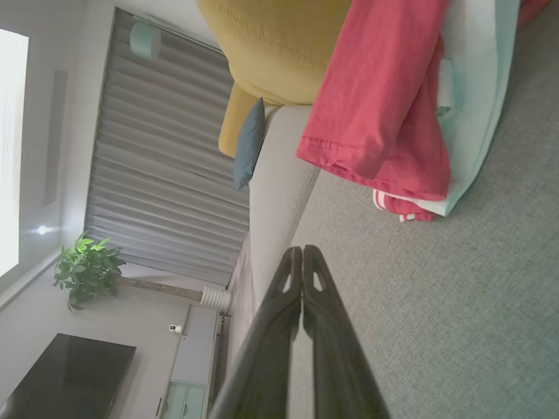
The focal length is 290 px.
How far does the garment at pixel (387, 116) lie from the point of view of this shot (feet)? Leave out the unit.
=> 0.5
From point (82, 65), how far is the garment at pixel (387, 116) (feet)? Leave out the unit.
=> 13.7
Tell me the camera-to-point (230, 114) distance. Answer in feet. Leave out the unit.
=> 9.3
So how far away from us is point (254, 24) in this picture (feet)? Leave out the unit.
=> 1.6
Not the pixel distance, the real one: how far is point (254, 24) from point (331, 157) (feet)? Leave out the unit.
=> 1.3
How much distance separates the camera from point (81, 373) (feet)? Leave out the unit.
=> 7.8
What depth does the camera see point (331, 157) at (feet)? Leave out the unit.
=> 0.7
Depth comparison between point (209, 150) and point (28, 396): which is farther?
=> point (209, 150)
